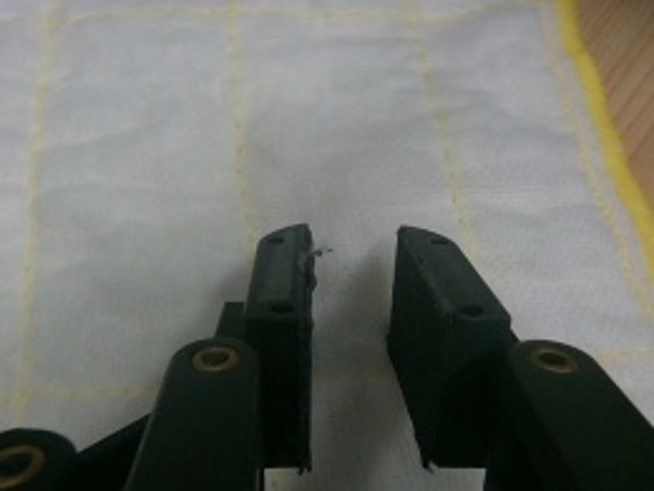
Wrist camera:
Q1. Depth to the point at [582, 429], please. Use metres. Return JSON.
A1. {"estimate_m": 0.059}

Q2. Estimate, in the real 3D scene, the distance from the point at [169, 137] to the point at [454, 273]. Use metres. Return JSON.
A2. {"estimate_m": 0.075}

Q3. For this image, determine the depth of the point at [454, 273]. Use metres. Return JSON.
A3. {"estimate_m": 0.083}

Q4. how far past the point at [338, 416] is the point at [169, 137], depth-wise
Use metres. Return JSON.
A4. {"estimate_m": 0.021}

Q5. distance camera the point at [630, 11]
Use metres. Return JSON.
A5. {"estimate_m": 0.156}

Q6. Give the depth of the point at [529, 454] relative to the camera. Use metres. Return JSON.
A6. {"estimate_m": 0.062}

